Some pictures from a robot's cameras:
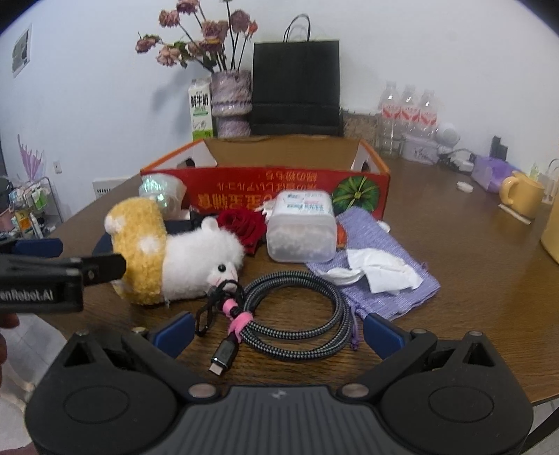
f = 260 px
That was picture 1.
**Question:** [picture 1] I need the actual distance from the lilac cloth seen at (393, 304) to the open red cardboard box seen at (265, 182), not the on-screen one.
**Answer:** 0.199 m

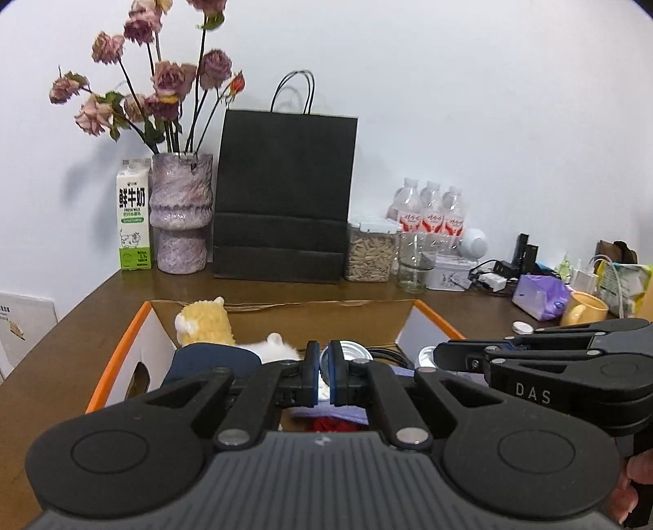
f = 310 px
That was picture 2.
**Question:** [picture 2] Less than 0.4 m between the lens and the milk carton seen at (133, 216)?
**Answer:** no

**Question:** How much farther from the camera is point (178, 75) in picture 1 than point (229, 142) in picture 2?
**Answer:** 0.246 m

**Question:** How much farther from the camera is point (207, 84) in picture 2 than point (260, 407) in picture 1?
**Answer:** 0.363 m

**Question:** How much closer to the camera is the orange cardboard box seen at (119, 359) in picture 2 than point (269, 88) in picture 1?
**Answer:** 0.445 m

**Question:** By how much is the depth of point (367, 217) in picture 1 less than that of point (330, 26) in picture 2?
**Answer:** 0.249 m

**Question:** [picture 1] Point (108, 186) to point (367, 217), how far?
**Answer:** 1.329 m

